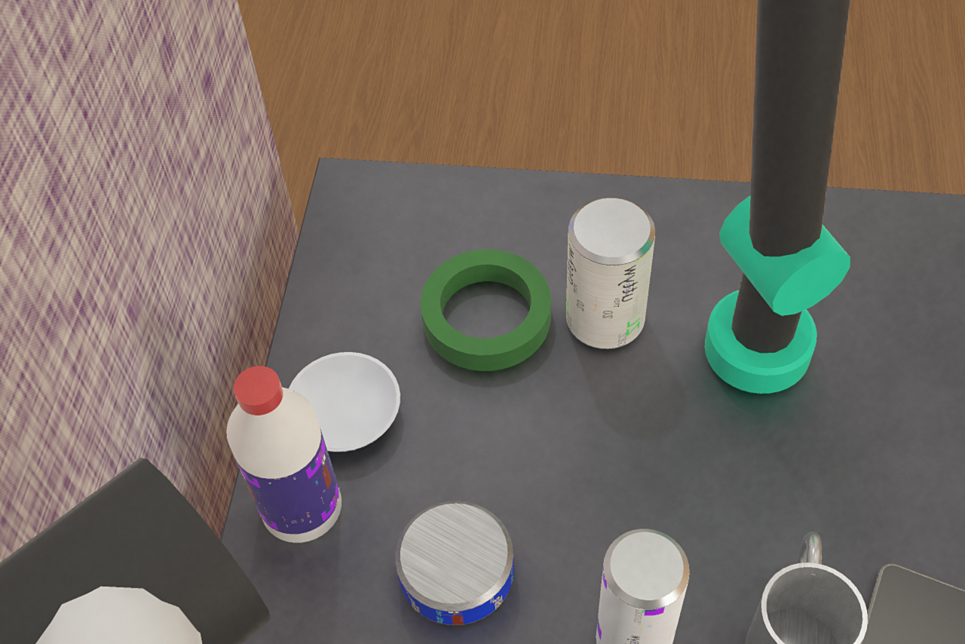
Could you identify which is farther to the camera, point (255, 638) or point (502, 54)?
point (502, 54)

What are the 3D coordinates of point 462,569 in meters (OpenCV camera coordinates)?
(-0.014, 0.176, 0.847)

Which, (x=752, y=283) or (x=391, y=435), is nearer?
(x=752, y=283)

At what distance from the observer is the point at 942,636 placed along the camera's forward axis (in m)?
0.832

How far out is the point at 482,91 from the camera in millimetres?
2259

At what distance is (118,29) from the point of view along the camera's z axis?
76.5cm

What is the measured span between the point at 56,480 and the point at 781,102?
489mm

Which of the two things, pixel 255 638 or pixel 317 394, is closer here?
pixel 255 638

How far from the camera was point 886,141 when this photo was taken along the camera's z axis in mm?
2144

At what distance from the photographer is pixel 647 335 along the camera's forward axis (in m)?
0.996

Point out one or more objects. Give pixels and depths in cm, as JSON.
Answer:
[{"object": "bottle", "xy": [283, 457], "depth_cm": 80.1}]

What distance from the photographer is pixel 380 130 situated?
2.212 m

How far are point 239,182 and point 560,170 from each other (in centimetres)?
116.7

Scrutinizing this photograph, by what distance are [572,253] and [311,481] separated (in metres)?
0.261

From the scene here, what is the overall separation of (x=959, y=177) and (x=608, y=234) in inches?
55.47

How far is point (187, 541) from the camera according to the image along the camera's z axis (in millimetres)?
461

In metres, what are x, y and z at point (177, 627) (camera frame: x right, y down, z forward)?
(-0.113, 0.114, 0.444)

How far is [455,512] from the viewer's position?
0.872 meters
